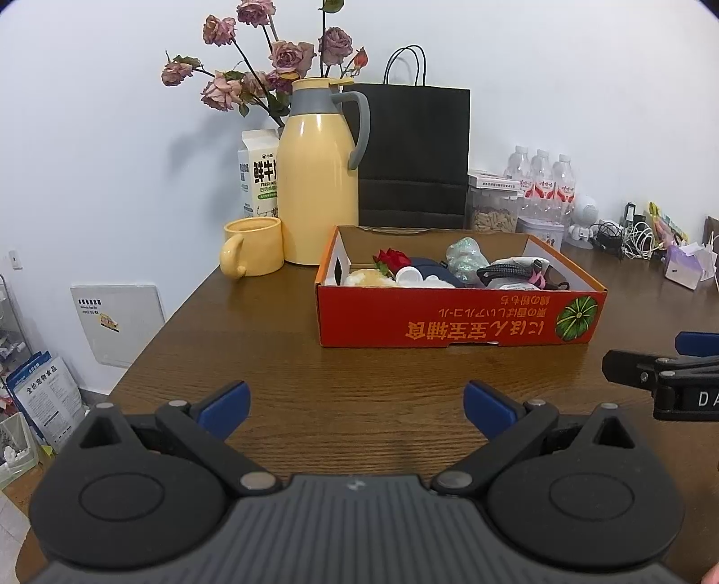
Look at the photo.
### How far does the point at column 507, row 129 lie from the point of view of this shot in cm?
66.5 cm

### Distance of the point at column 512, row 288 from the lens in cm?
36.9 cm

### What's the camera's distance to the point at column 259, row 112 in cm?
66.6 cm

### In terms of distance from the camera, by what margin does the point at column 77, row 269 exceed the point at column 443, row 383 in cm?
55.0 cm

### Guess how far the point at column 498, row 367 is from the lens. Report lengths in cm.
31.0 cm

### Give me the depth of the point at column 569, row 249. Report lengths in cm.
68.4 cm

